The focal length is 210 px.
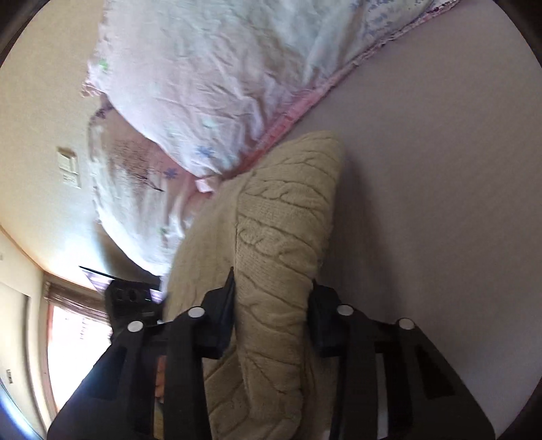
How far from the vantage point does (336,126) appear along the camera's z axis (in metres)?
0.16

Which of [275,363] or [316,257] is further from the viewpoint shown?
[316,257]

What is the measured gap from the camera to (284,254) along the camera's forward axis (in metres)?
0.09

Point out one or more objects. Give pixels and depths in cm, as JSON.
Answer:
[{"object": "bed", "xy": [440, 176], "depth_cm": 8.2}]

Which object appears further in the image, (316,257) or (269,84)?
(269,84)

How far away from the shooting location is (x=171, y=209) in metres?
0.35

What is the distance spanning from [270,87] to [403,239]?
0.16 meters

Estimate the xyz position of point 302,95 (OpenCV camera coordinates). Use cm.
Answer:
(3.2, -12.2, 17.4)

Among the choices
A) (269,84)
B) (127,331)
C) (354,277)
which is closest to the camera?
(127,331)

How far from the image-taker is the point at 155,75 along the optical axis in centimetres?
14.4

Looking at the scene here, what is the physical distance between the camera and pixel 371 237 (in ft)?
0.38

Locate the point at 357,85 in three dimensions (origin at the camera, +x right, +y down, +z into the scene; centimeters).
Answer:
(7.6, -11.8, 14.0)

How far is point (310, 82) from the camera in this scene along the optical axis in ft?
0.51

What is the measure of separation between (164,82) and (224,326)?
8.29 inches

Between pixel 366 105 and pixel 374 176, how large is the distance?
63mm

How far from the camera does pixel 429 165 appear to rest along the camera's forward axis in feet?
0.29

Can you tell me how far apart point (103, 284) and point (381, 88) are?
4.666 feet

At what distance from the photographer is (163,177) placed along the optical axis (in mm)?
321
